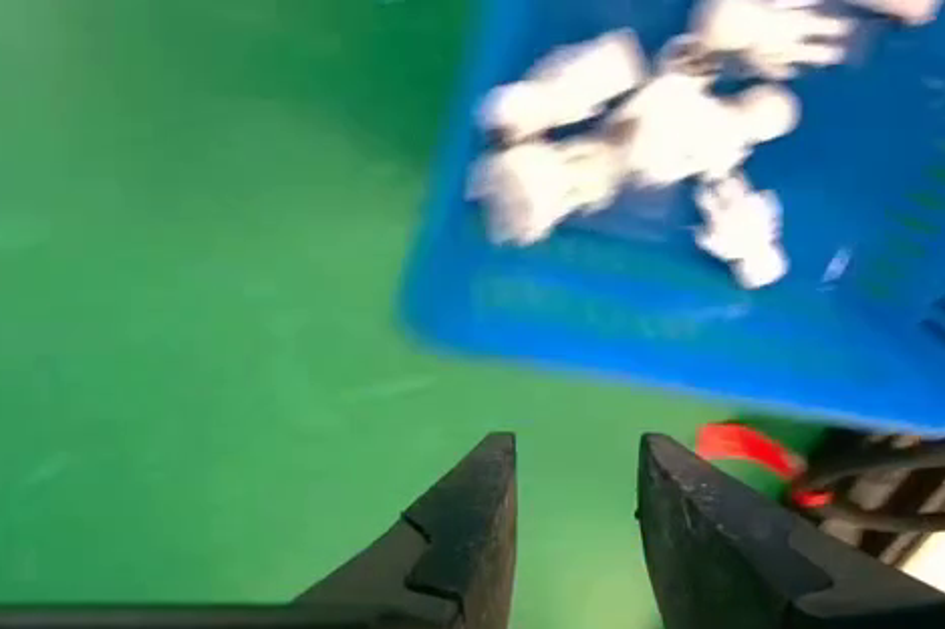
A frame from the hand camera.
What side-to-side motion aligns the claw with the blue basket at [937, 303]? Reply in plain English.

Roughly 9.8 centimetres right.

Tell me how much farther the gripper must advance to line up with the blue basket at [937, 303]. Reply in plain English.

7.4 centimetres in the pointing direction.

